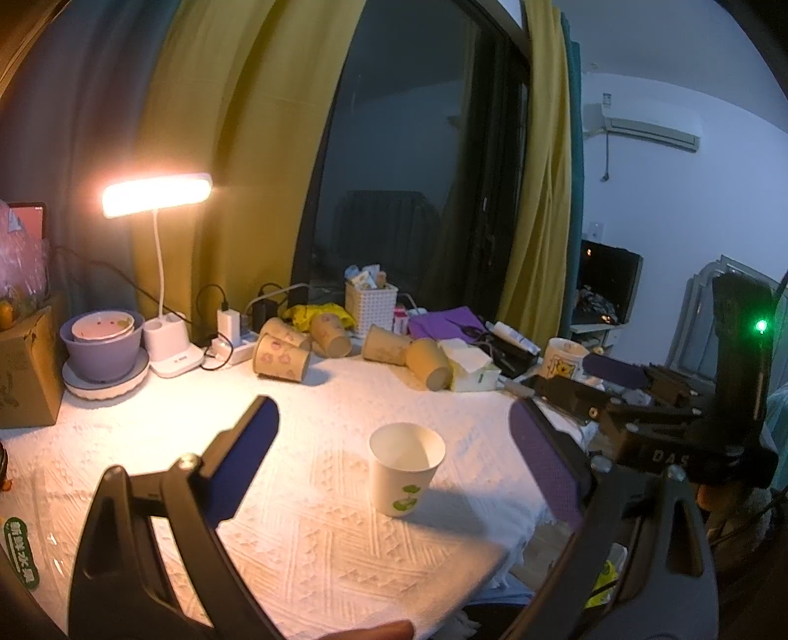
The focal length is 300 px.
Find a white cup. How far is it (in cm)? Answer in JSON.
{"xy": [406, 452], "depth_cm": 28.6}
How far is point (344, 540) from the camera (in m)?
0.22
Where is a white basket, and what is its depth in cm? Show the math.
Location: (370, 307)
Opposite edges: (346, 309), (393, 311)
Size in the image = √((393 - 346)² + (311 - 309)²) = 47 px
Real size ≈ 11.2 cm
Distance from the camera = focal length · real size / size in the image = 300 · 11.2 / 47 = 71.5 cm
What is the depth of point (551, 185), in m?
1.08
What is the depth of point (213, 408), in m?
0.36
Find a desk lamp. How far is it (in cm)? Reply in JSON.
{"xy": [173, 356], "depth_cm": 43.0}
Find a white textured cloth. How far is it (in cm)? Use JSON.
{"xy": [324, 563], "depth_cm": 19.0}
